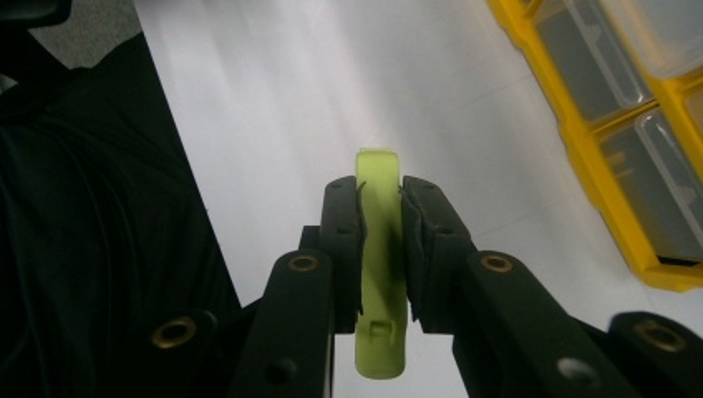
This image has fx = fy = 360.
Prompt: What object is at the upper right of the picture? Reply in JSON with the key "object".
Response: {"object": "yellow case with clear-lidded compartments"}

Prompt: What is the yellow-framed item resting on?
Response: It is resting on a white surface.

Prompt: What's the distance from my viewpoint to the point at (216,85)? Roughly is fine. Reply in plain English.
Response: The point at (216,85) lies at roughly 37 cm from the camera.

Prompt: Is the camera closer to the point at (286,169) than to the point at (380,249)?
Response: no

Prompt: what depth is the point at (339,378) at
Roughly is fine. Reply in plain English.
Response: The point at (339,378) is at a depth of 33 cm.

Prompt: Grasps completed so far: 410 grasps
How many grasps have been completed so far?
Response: 410 grasps have been completed so far.

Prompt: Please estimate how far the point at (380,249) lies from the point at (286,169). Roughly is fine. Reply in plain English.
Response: The Euclidean distance from the point at (380,249) to the point at (286,169) measures 27 cm.

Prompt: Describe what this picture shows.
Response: A black two-fingered gripper holds a slim yellow-green object above a white surface, with a yellow compartment case on one side and dark fabric on the other.

